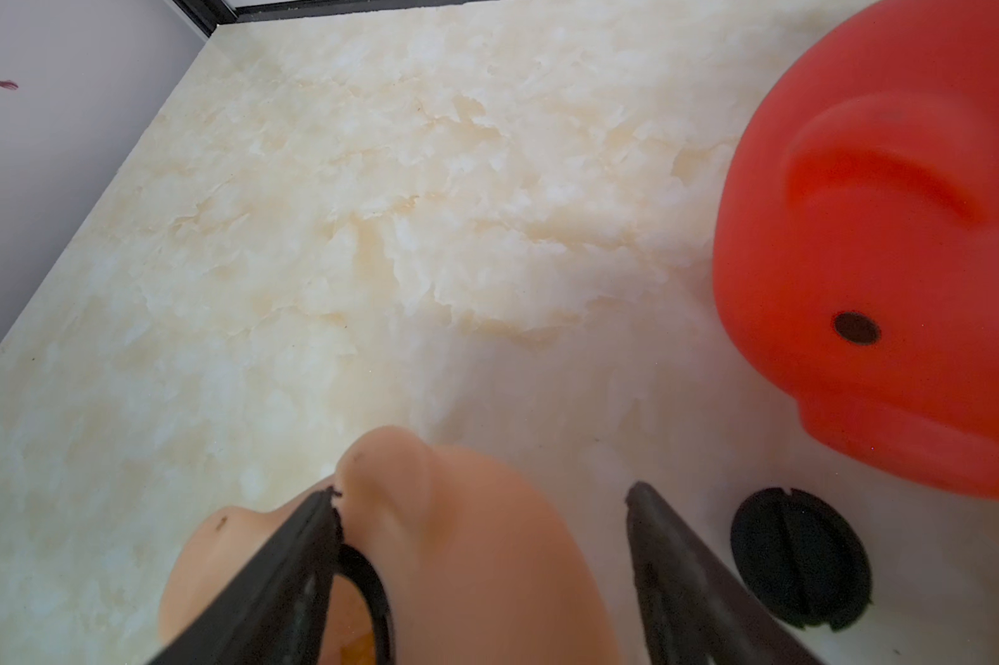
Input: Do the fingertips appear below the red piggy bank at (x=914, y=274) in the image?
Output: Yes.
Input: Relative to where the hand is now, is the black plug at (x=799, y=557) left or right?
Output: Right for the black plug at (x=799, y=557).
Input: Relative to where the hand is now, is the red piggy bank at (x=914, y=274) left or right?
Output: Right for the red piggy bank at (x=914, y=274).
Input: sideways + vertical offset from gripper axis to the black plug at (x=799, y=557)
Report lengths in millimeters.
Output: To line the gripper up with the black plug at (x=799, y=557) in its own frame, it should move 100 mm to the right and 47 mm down.
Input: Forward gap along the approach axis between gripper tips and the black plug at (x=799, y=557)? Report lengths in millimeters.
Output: About 20 mm, forward only.
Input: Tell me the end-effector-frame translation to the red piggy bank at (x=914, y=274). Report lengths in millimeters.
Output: Move 83 mm to the right, 51 mm up and 11 mm forward.
